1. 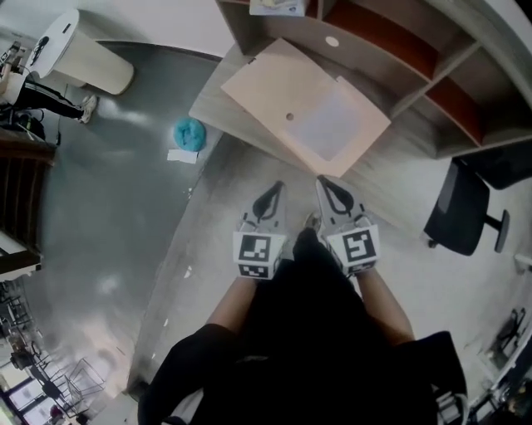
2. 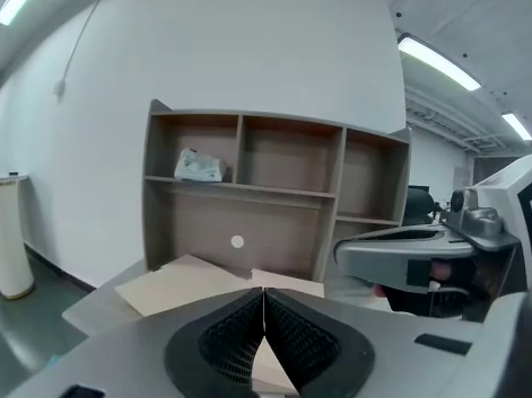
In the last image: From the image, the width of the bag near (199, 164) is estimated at 134 millimeters.
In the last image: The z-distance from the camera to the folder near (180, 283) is 477 millimeters.
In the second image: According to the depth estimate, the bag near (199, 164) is 486 millimeters from the camera.
